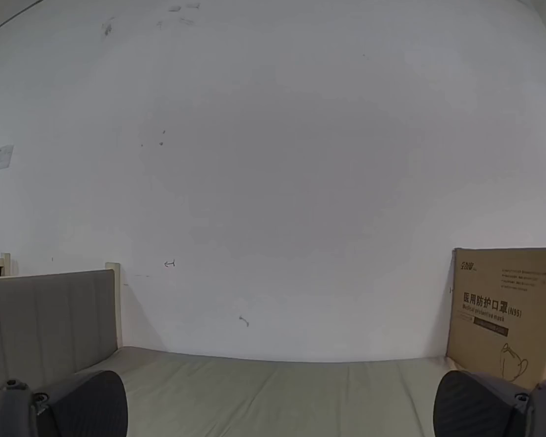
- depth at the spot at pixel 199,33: 131 centimetres.
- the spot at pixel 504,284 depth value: 74 centimetres.
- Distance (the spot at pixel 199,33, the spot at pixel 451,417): 172 centimetres.
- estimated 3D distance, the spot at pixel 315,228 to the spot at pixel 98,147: 116 centimetres.
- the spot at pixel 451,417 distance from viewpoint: 6 centimetres.
